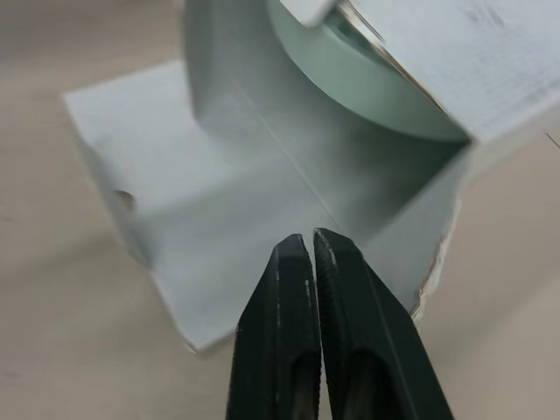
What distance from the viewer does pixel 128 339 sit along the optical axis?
0.13 m

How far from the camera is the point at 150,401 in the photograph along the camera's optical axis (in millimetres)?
127

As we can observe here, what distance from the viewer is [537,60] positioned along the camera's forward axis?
9.6cm

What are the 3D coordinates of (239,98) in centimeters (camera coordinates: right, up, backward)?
(-2.3, 6.5, -19.1)

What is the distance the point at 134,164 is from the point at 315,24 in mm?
106

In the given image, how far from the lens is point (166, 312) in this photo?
5.54 inches

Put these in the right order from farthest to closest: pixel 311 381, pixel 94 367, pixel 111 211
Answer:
1. pixel 111 211
2. pixel 94 367
3. pixel 311 381

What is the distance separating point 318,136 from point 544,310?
142 millimetres

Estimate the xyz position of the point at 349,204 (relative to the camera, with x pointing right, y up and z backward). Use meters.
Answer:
(0.035, 0.005, -0.175)

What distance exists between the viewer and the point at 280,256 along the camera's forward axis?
7.9 cm

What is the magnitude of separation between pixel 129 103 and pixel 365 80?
0.13m

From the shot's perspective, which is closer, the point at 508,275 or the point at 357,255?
the point at 357,255

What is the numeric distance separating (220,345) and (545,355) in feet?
0.49

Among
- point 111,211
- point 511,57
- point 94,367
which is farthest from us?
point 111,211

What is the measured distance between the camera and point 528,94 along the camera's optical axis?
0.304ft

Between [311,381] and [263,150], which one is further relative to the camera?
[263,150]

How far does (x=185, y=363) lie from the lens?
134mm

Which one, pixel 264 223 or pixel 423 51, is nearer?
pixel 423 51

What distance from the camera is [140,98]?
0.18 metres

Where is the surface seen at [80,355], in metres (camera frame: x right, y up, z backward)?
(-0.076, -0.054, -0.129)

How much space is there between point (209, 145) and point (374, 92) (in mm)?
92

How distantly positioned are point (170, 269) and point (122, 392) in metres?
0.05

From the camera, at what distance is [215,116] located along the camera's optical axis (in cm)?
18.6
